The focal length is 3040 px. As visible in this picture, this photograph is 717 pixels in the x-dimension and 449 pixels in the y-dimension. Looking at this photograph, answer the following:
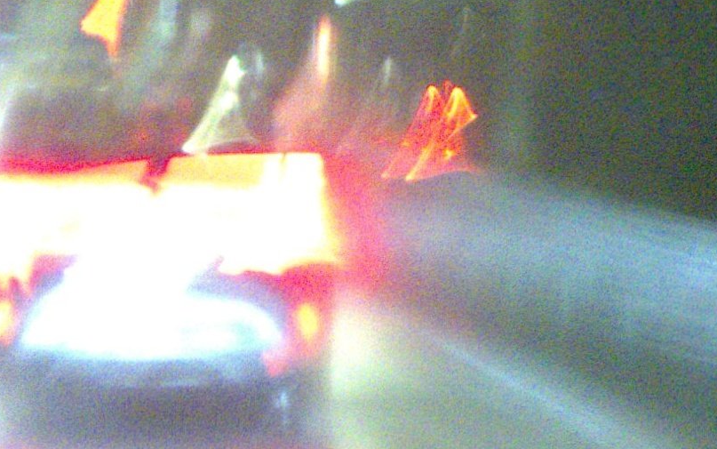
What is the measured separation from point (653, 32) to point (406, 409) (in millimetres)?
31377

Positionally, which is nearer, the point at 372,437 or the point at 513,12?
the point at 372,437

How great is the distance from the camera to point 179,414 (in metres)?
13.3

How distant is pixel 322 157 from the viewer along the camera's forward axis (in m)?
13.2

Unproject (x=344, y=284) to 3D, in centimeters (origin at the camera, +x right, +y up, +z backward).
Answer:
(-6, -26, -1328)

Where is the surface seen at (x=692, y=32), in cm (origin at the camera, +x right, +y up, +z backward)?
(487, 279, -4451)

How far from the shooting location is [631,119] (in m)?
45.6

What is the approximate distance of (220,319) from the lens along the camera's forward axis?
13.2 meters

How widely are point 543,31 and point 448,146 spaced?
522 inches

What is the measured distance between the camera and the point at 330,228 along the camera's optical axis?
13.3 metres

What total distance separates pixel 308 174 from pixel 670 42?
31.9 m

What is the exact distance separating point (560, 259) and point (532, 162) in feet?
3.27

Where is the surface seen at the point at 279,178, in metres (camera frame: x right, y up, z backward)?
(-0.34, 0.20, -13.24)

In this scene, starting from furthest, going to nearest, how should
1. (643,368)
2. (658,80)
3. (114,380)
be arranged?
(658,80), (643,368), (114,380)

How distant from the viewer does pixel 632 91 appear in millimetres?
45529

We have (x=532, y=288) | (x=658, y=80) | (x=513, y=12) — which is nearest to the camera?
(x=532, y=288)

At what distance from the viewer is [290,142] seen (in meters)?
13.3

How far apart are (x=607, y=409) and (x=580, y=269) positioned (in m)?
10.7

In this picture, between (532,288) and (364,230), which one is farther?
(532,288)

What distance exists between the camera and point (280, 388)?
13278 millimetres

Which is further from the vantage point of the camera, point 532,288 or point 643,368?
point 532,288

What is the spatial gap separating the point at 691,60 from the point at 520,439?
106ft

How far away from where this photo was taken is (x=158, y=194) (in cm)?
1320
